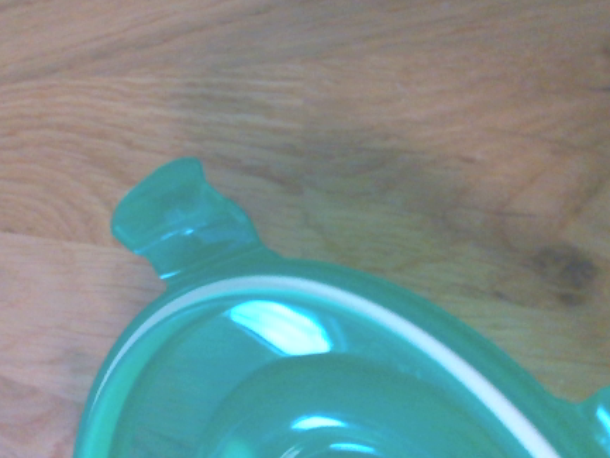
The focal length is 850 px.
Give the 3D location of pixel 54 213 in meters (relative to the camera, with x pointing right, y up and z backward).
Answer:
(-0.080, 0.005, -0.271)

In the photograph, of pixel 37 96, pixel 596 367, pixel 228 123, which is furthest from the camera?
pixel 37 96

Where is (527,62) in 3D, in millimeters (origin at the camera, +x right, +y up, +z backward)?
(43, 32, -167)

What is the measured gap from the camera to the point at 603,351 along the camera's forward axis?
163mm

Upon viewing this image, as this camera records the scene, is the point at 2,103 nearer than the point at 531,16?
No

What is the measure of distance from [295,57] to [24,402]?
0.16 meters

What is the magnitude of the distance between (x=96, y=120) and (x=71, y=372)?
81mm

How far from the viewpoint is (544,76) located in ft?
0.54

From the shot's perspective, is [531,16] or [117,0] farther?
[117,0]

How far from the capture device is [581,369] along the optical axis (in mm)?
166

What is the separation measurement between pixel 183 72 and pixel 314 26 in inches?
1.79

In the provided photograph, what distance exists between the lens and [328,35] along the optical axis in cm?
19.6

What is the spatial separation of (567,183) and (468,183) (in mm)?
20

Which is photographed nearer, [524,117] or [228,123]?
[524,117]

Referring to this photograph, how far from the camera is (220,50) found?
21.8 centimetres

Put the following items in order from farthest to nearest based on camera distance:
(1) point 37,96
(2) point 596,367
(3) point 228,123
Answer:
1. (1) point 37,96
2. (3) point 228,123
3. (2) point 596,367

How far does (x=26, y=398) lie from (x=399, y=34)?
7.24 inches

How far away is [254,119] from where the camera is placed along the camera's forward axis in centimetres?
21.3

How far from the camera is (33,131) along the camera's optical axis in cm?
27.5

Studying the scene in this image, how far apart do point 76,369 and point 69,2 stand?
4.52 inches

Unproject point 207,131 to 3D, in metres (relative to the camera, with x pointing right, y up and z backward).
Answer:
(-0.026, 0.026, -0.223)

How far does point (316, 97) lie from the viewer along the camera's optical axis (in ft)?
0.66

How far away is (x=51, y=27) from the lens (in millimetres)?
265
